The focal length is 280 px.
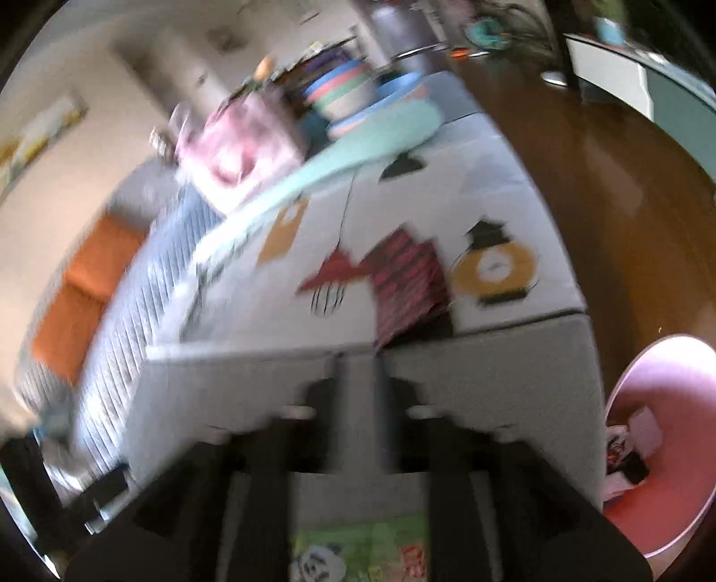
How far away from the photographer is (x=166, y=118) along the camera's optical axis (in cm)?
161.0

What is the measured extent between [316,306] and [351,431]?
109 mm

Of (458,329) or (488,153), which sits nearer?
(458,329)

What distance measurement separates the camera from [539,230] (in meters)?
0.162

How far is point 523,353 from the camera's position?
0.127m

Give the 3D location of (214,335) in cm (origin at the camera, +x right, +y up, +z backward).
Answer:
(-16.6, -4.8, -28.6)

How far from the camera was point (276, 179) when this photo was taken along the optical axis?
452mm

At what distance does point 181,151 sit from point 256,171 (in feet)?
0.482

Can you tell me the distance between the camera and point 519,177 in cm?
19.9

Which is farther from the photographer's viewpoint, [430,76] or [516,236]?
[430,76]

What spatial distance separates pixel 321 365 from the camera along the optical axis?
7.49 inches

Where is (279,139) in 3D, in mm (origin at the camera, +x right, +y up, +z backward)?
(-131, 259, -399)

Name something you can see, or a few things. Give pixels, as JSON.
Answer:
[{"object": "green panda packet", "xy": [358, 555]}]

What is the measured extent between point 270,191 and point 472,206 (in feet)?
0.983

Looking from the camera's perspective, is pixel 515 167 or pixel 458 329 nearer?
pixel 458 329

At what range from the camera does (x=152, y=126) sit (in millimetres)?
1495

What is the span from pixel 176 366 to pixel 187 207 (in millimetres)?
1025

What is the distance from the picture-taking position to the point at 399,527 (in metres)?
0.100
